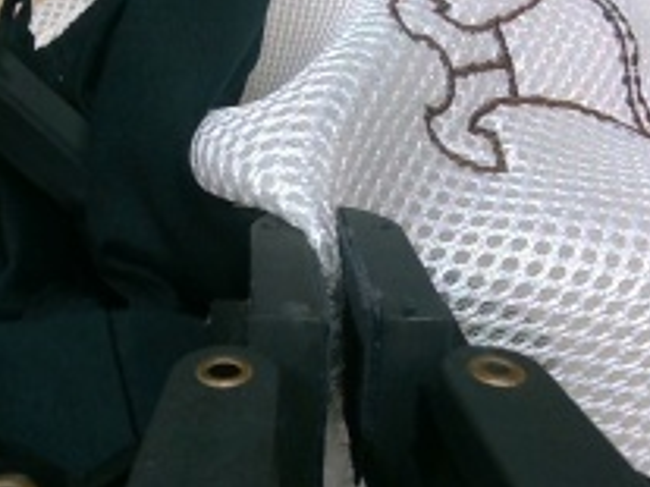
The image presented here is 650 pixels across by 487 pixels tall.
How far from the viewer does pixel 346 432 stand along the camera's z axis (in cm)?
9.5

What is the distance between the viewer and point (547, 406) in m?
0.07

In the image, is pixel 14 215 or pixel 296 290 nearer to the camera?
pixel 296 290

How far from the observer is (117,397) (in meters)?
0.14

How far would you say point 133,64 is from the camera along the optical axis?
6.34 inches

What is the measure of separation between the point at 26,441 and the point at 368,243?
86mm

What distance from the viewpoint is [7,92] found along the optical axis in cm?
15.5

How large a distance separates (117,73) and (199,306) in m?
0.06

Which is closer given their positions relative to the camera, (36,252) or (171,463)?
(171,463)

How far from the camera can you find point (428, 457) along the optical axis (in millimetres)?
80

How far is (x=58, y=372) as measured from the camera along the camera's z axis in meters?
0.15

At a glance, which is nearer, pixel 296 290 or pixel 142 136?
pixel 296 290

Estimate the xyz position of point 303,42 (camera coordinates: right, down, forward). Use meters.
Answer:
(-0.007, -0.063, 0.211)

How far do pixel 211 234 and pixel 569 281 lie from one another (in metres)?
0.08

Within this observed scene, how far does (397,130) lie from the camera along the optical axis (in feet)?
0.52

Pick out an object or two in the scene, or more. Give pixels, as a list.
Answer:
- mesh bag [566, 237]

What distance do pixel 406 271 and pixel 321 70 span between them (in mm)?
73

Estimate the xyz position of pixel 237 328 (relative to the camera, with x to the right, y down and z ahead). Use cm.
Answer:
(-1.2, 1.1, 9.2)
